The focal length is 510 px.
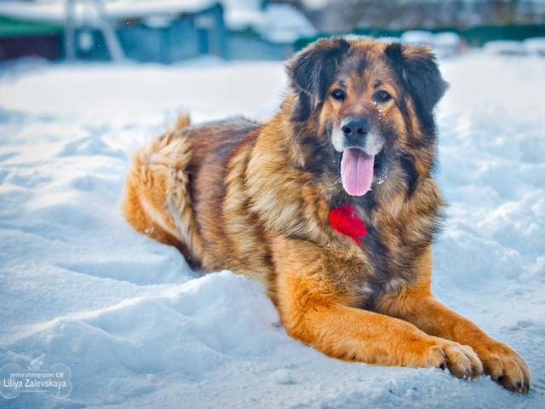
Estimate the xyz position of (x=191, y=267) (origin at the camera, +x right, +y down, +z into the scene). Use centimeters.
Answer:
(-62, 48, 392)

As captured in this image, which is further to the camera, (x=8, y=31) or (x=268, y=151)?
(x=8, y=31)

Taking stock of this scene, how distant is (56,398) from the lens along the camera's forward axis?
2076 mm

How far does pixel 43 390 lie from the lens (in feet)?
6.88

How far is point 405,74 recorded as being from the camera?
3.03 metres

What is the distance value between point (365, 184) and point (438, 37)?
13.5 m

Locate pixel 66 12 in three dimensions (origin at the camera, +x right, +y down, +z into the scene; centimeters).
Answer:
(-1026, -958, 2542)

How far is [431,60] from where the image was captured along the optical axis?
3090 mm

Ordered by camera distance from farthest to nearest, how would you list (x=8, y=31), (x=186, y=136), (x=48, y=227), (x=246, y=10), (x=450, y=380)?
1. (x=246, y=10)
2. (x=8, y=31)
3. (x=186, y=136)
4. (x=48, y=227)
5. (x=450, y=380)

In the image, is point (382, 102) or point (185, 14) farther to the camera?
point (185, 14)

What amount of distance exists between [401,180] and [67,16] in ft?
84.7

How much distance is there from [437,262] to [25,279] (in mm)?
2685

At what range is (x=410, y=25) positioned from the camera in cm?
1568

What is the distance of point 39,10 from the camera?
26875 millimetres

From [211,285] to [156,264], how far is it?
71 centimetres

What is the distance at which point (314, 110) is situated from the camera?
3.08m

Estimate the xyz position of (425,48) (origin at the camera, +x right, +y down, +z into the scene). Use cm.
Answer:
(95, -97, 317)

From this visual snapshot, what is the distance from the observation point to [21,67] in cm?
1922

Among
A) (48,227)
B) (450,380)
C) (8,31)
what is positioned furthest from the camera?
(8,31)

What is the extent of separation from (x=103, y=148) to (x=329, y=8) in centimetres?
2232

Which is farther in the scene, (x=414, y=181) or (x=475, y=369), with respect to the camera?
(x=414, y=181)

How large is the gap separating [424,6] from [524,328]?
16875mm

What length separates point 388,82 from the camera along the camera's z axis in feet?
9.77
